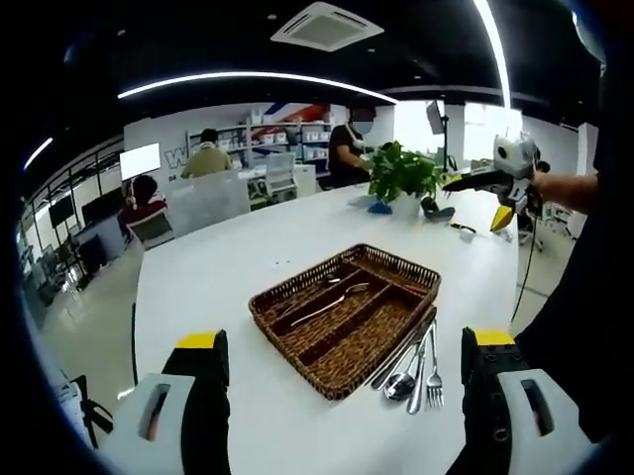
Query: Does the spot at pixel column 415, row 349 lie farther from the camera than the spot at pixel column 431, row 304?
Result: No
Query: What's the z-distance of the spot at pixel column 298, row 129 from the camera?
Result: 374.1 cm
Query: What's the as-the-crow-flies distance from the spot at pixel column 298, row 129 to the spot at pixel column 415, row 349?
Result: 434.9 cm
Query: Please give distance of the spot at pixel column 334, row 335 from the spot at pixel column 431, row 304.
Result: 22.5 cm
Query: Estimate how far from the lens the spot at pixel column 334, row 335 is.
Result: 32.9 cm
Query: I'd like to know the distance between the spot at pixel column 309, row 335 and the spot at pixel column 381, row 96.
Result: 624.6 cm
